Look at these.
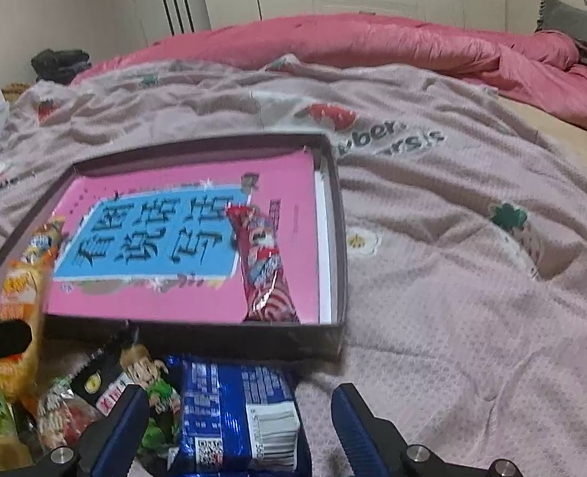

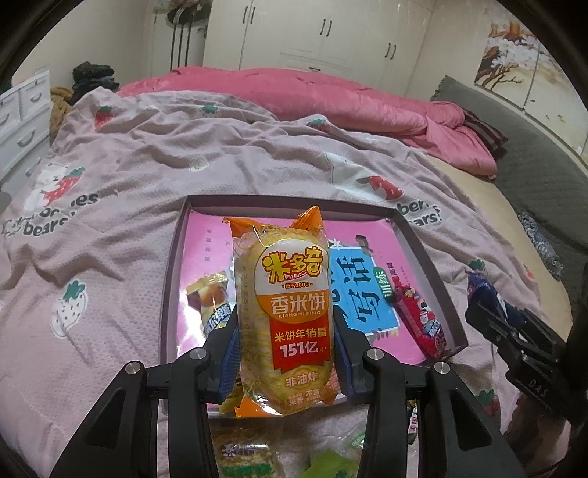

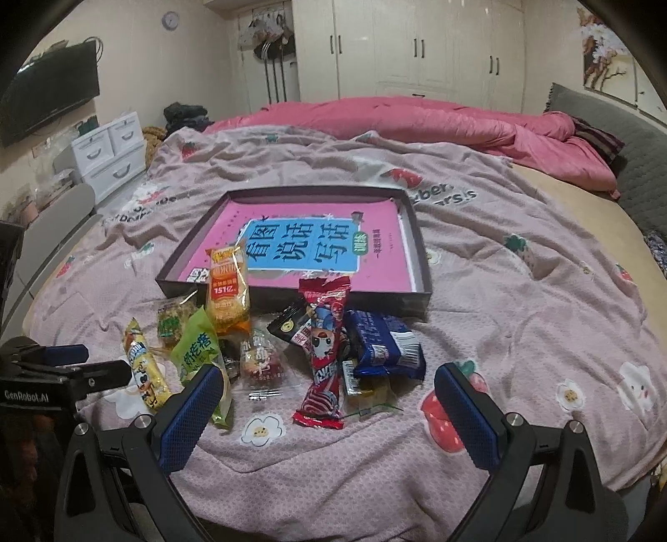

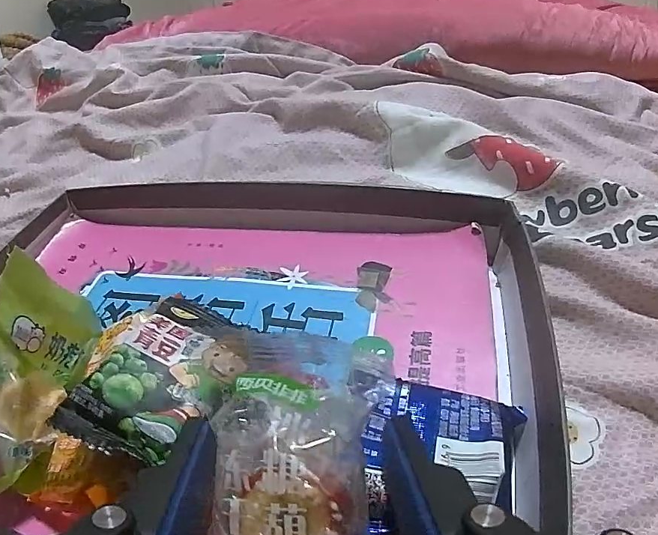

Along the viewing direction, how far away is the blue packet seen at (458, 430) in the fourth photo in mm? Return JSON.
{"estimate_mm": 134}

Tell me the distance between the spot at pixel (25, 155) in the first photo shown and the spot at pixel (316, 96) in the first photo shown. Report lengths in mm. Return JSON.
{"estimate_mm": 510}

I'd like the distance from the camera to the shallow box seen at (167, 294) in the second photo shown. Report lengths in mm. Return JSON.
{"estimate_mm": 167}

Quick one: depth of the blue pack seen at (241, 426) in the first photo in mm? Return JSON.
{"estimate_mm": 110}

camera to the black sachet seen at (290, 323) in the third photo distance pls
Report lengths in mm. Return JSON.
{"estimate_mm": 209}

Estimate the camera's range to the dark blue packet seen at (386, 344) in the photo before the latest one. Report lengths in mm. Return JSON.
{"estimate_mm": 179}

